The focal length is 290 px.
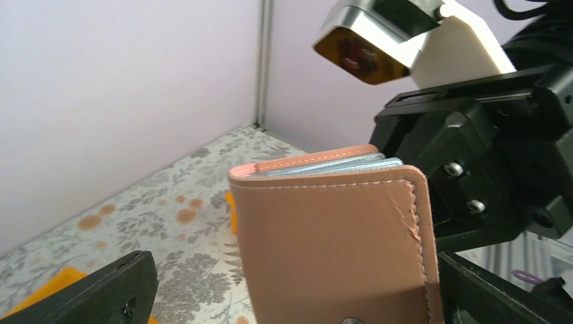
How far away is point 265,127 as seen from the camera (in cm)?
97.8

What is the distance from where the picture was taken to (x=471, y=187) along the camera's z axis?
0.124 metres

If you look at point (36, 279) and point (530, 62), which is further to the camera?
point (36, 279)

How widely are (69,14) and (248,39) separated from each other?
1.411 feet

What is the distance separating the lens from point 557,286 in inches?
14.95

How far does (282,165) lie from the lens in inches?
4.99

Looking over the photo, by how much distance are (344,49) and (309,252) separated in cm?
9.0

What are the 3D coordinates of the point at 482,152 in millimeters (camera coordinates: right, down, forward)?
(80, -4, 118)

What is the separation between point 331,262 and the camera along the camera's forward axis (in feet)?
0.313

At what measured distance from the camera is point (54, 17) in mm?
420

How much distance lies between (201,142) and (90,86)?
32.7 centimetres

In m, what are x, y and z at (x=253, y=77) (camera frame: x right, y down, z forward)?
(-0.101, -0.250, 0.872)

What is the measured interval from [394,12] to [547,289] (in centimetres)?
47.4

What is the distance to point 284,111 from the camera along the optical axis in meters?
0.908

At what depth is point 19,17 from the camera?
1.281ft

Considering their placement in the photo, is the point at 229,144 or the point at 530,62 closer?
the point at 530,62

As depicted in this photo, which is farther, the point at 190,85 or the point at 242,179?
the point at 190,85
